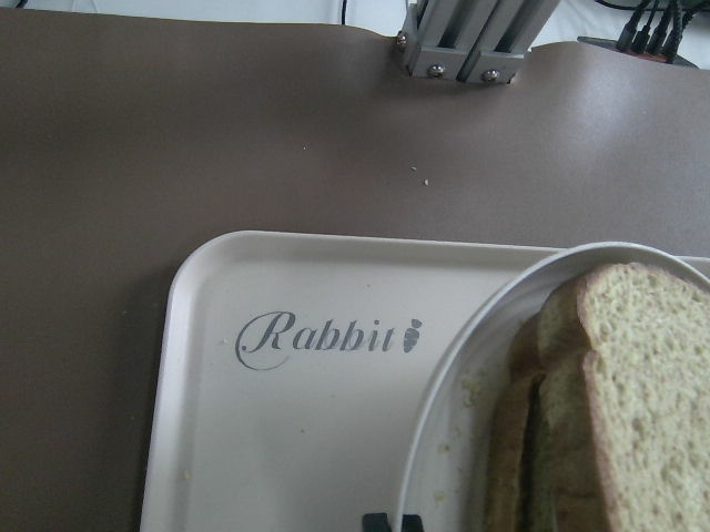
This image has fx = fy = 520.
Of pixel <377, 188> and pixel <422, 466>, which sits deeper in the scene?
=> pixel <377, 188>
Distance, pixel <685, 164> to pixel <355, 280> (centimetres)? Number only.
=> 22.4
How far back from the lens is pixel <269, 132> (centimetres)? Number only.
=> 27.6
